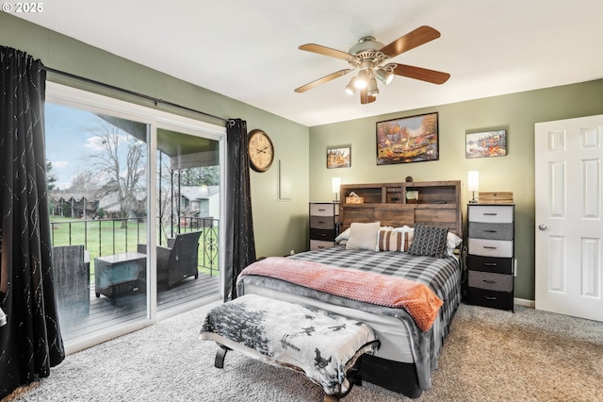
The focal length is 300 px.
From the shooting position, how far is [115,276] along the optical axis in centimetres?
301

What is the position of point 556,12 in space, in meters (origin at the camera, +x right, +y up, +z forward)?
(1.78, 1.32, 2.10)

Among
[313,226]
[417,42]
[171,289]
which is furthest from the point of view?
[313,226]

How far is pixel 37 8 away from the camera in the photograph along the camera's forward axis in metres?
2.08

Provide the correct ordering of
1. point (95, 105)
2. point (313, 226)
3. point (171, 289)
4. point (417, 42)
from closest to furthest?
1. point (417, 42)
2. point (95, 105)
3. point (171, 289)
4. point (313, 226)

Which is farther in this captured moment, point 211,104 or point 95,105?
point 211,104

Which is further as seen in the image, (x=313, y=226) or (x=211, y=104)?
(x=313, y=226)

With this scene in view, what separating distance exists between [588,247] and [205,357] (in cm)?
400

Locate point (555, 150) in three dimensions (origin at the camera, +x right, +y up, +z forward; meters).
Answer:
(2.86, 0.57, 3.38)

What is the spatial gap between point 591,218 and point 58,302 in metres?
5.23

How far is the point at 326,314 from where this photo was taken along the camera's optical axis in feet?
7.09

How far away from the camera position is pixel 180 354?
2.48 metres

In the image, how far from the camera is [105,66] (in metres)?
2.66

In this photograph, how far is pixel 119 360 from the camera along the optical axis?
7.84ft

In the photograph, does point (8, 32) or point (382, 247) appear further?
point (382, 247)

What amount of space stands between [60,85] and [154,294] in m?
2.07

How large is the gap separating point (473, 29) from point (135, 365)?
3.68 meters

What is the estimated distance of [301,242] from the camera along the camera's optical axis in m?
5.16

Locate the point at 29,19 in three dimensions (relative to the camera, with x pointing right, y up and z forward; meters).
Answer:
(-2.00, 1.34, 2.21)

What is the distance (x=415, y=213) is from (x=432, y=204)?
0.86ft

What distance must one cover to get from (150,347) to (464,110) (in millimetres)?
4494

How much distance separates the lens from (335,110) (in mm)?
4465

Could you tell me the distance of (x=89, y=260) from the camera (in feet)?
9.18
